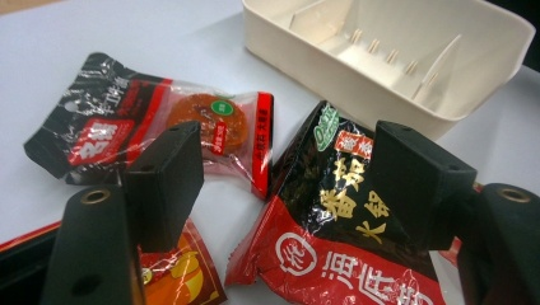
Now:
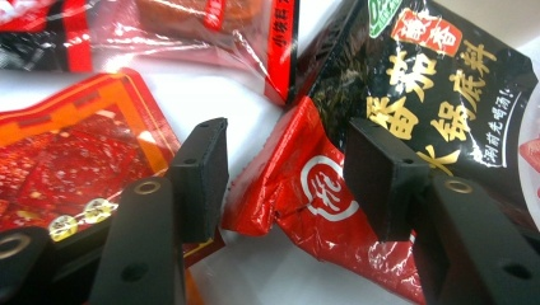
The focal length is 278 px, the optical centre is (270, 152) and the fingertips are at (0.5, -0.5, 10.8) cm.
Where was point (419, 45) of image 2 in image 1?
[352, 153]
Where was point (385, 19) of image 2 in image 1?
[328, 138]
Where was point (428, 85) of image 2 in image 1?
[360, 180]
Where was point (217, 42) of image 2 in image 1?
[219, 161]
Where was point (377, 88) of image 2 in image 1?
[327, 183]
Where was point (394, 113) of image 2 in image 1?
[339, 200]
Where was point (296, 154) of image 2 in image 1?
[272, 231]
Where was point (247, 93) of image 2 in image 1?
[240, 191]
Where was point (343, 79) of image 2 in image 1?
[302, 180]
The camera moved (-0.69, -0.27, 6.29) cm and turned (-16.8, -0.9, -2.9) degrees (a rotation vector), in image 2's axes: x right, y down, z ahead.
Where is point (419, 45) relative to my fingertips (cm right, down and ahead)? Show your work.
Same point in image 1: (352, 153)
Lens distortion: small
With the camera's turn undone = (352, 153) rotated by (16.8, 0.9, 2.9) degrees = (362, 74)
Shift in x = 362 - 419 = -57 px
Pixels from centre = 362 - 270 = 92 px
Depth = (focal length · move right - pixels from centre · move ahead) / shift = (278 · (-0.69) - 92 · 6.29) / (-57) = (-191.82 - 578.68) / (-57) = -770.5 / (-57) = 13.5 cm
Right of the camera ≈ 7.4 cm
Down from the camera ≈ -5.3 cm
From the fingertips = (right, down, depth) - fingertips = (7.4, -5.3, 13.5) - (0.5, -0.5, 10.8) = (6.9, -4.8, 2.7) cm
Would closing now pinch that exact spot? no
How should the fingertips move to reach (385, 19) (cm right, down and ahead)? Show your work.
Same point in image 1: (328, 138)
Lens distortion: small
With the camera's turn undone = (328, 138) rotated by (16.8, 0.9, 2.9) degrees = (339, 56)
Shift in x = 339 - 385 = -46 px
Pixels from centre = 339 - 270 = 69 px
Depth = (focal length · move right - pixels from centre · move ahead) / shift = (278 · (-0.69) - 69 · 6.29) / (-46) = (-191.82 - 434.01) / (-46) = -625.83 / (-46) = 13.6 cm
Right of the camera = (x - centre x) · depth / focal length = (385 - 270) · 13.6 / 278 = 5.6 cm
Down from the camera = (y - centre y) · depth / focal length = (19 - 152) · 13.6 / 278 = -6.5 cm
From the fingertips = (right, down, depth) - fingertips = (5.6, -6.5, 13.6) - (0.5, -0.5, 10.8) = (5.1, -6.0, 2.8) cm
Would closing now pinch that exact spot? no
